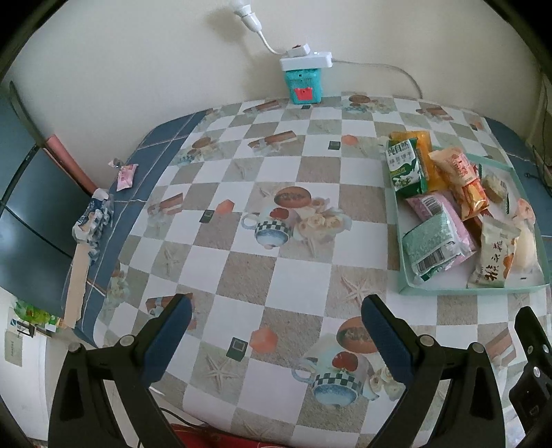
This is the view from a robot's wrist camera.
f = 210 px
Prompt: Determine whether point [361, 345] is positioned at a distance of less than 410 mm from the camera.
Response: yes

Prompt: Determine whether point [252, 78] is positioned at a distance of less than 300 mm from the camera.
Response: no

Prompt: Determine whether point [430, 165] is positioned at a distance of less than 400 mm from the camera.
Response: yes

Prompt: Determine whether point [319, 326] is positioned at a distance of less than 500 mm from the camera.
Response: yes

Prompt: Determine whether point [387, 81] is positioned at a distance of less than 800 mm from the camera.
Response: yes

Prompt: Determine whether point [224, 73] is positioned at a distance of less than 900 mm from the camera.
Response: yes

